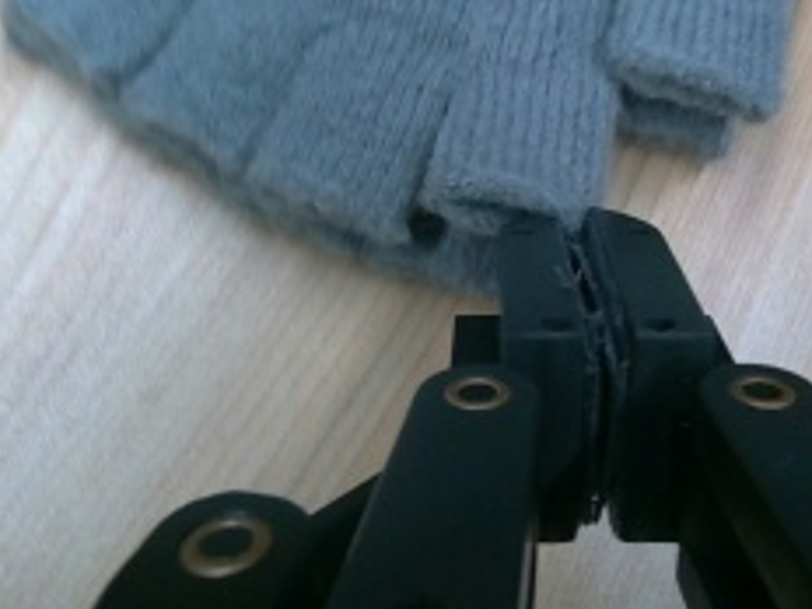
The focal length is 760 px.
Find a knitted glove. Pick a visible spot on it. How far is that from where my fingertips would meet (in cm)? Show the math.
Where the fingertips would meet: at (555, 257), depth: about 10.8 cm
Knitted glove: at (376, 36), depth: about 12.5 cm
Ahead = object depth - fingertip depth = 12.5 - 10.8 = 1.7 cm
Right of the fingertips: about -2.9 cm
Down from the fingertips: about -3.7 cm
Straight-line distance = sqrt(ahead^2 + right^2 + down^2) = sqrt(1.7^2 + (-2.9)^2 + (-3.7)^2) = 5.0 cm
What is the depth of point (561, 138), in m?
0.107
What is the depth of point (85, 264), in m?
0.118
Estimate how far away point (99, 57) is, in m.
0.122
